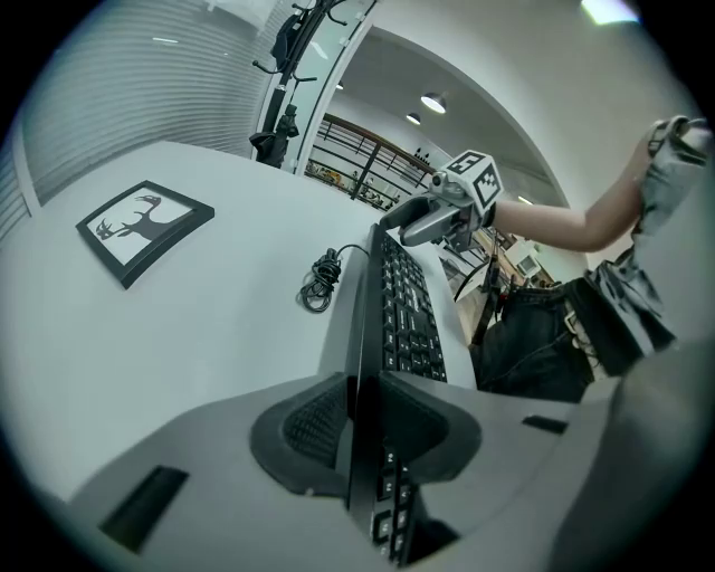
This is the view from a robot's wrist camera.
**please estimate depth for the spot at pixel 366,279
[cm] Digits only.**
15.8

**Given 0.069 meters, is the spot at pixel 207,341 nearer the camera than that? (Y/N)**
N

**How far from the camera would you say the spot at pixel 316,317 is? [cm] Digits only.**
17.7

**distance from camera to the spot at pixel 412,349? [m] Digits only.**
0.142

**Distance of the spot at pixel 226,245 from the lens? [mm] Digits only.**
175

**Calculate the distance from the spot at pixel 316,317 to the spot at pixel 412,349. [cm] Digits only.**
10.3

